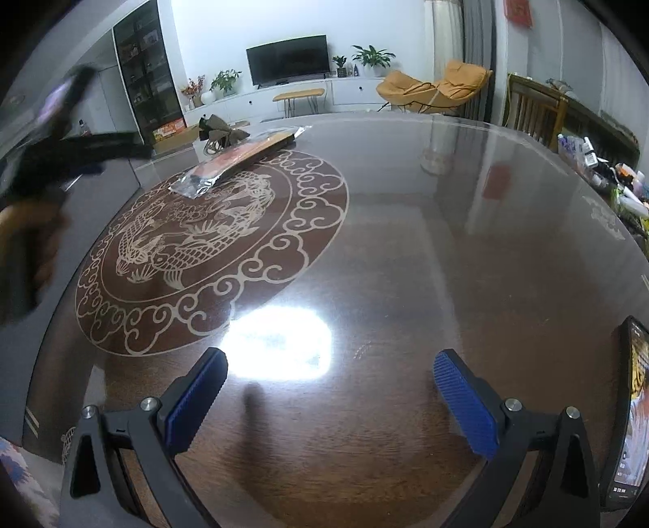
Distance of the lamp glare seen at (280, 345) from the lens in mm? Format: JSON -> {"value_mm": 135}
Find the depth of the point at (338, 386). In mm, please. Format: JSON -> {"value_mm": 118}
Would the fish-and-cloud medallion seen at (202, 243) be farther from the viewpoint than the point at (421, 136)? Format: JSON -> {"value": false}
